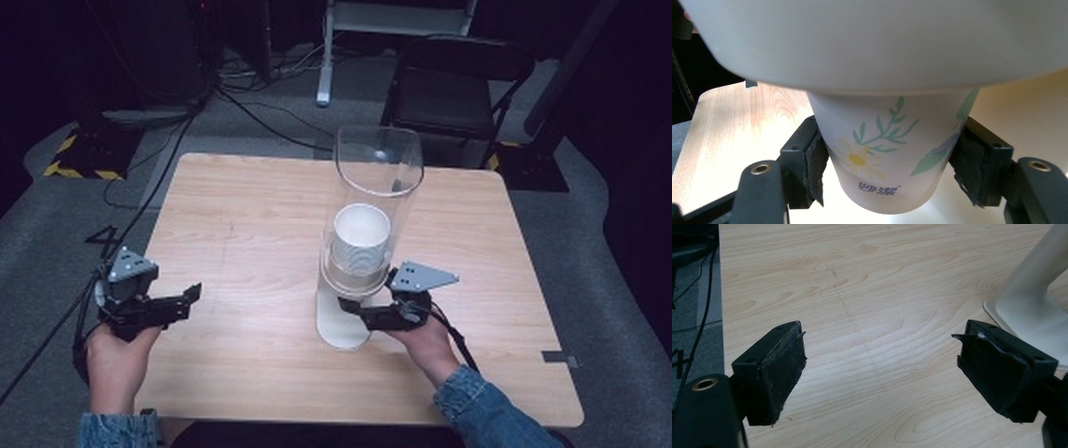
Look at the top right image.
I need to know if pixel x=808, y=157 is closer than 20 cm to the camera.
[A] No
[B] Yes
[B] Yes

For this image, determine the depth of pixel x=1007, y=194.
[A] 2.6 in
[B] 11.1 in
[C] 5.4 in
[A] 2.6 in

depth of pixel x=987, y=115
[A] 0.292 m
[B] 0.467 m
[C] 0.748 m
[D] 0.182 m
[A] 0.292 m

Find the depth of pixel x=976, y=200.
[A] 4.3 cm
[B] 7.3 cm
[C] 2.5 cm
[B] 7.3 cm

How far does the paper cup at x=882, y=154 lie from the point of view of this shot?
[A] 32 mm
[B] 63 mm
[B] 63 mm

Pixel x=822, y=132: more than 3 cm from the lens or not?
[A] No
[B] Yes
[B] Yes

